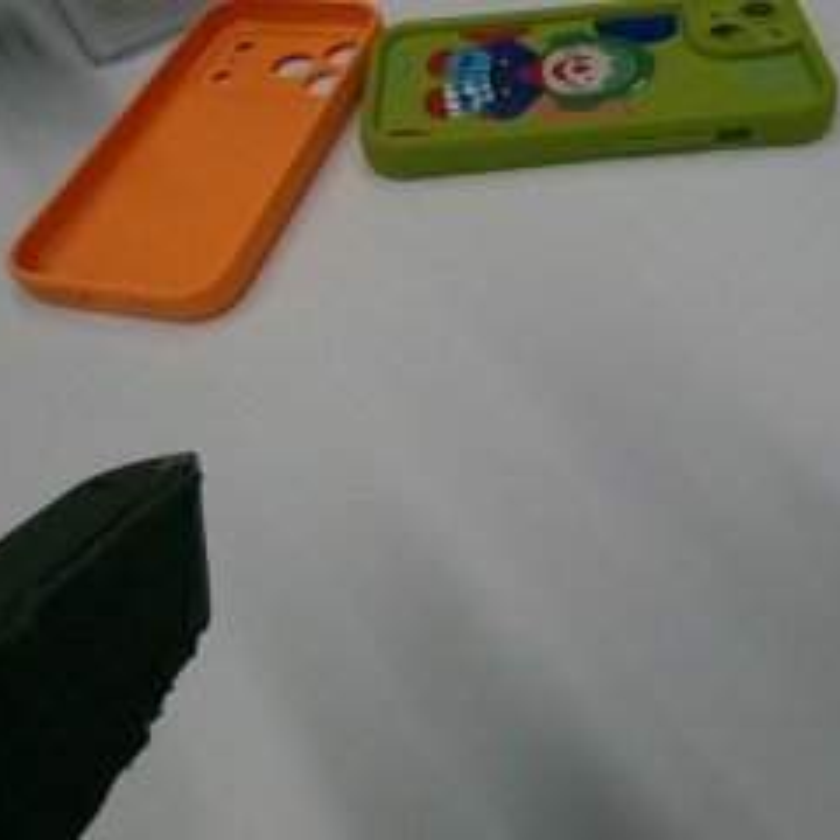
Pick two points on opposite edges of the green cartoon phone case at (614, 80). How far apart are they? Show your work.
Real span: about 14.8 cm
Endpoints: (366, 103), (823, 62)
Span in the image = sqrt((823 - 366)^2 + (103 - 62)^2) = 459 px
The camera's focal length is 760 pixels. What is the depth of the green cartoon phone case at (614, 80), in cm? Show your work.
Distance from the camera = focal length * real span / span in the image = 760 * 14.8 / 459 = 24.5 cm
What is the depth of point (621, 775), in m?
0.14
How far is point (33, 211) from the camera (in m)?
0.26
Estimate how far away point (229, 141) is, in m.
0.27
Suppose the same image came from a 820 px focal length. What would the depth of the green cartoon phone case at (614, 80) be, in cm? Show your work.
Distance from the camera = focal length * real span / span in the image = 820 * 14.8 / 459 = 26.4 cm
